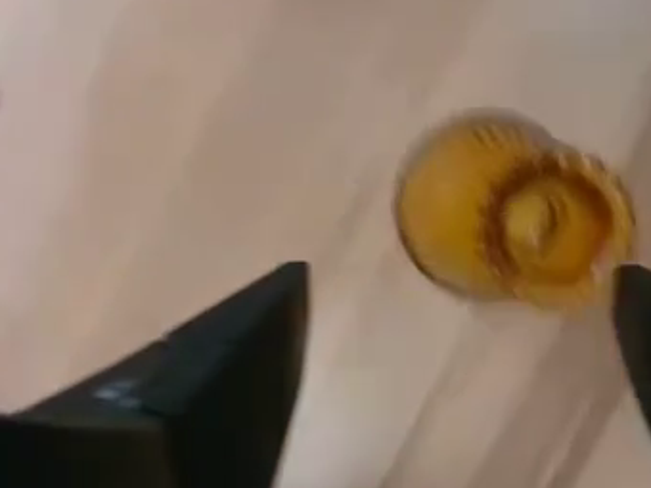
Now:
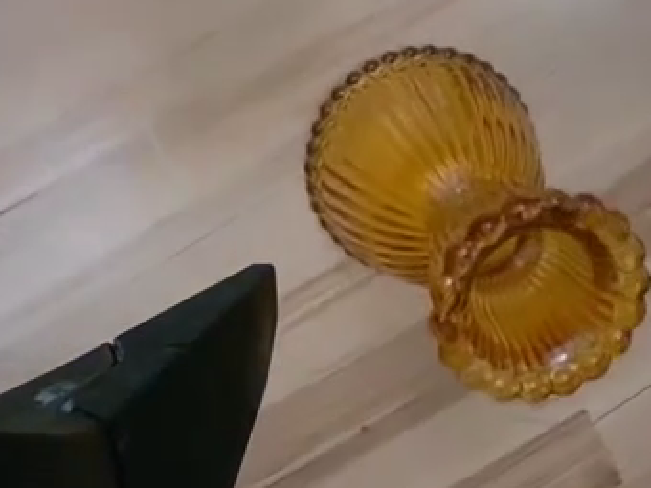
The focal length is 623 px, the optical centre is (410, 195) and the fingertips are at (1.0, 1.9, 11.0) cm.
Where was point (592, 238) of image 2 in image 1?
[585, 189]
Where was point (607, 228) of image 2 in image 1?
[587, 177]
